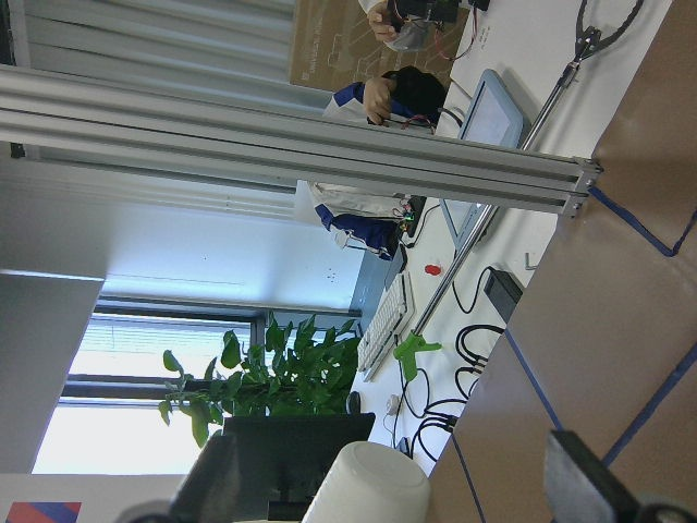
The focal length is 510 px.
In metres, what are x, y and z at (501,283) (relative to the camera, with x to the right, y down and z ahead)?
(0.251, 0.037, 0.843)

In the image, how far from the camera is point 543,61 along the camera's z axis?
83.2 cm

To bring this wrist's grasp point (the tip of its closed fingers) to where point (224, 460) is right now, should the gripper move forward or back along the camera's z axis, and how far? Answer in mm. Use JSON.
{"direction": "back", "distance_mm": 29}

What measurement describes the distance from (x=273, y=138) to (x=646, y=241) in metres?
0.380

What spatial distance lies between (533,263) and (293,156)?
476 millimetres

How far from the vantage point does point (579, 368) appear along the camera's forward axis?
0.577 m

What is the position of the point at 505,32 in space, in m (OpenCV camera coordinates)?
(0.295, -0.436, 0.962)

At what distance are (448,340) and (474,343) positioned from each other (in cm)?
12.0

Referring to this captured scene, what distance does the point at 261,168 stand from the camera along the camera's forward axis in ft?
1.651

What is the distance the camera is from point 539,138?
820mm

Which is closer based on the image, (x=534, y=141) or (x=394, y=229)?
(x=534, y=141)

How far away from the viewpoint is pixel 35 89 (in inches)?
17.09

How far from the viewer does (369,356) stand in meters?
1.502

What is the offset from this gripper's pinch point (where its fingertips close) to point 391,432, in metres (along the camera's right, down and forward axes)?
(0.097, 0.397, 1.192)

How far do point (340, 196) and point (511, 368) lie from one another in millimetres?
1045

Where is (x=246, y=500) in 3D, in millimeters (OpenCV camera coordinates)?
(-245, 563, 1192)

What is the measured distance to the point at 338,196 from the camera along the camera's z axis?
5.438ft

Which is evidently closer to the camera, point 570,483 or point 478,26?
point 570,483

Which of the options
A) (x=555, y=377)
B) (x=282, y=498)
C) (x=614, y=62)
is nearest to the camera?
(x=555, y=377)

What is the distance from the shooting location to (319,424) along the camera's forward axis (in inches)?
41.74

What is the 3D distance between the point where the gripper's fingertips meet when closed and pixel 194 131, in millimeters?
393

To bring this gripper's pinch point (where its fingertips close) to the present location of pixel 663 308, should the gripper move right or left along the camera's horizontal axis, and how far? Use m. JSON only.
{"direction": "right", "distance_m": 0.282}

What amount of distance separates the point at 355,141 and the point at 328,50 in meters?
2.483

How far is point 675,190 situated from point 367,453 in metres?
0.385

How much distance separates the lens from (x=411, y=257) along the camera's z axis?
1.336 m

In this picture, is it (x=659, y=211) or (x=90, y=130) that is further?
(x=659, y=211)

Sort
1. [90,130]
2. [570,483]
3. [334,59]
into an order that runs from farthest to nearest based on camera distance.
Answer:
[334,59], [90,130], [570,483]
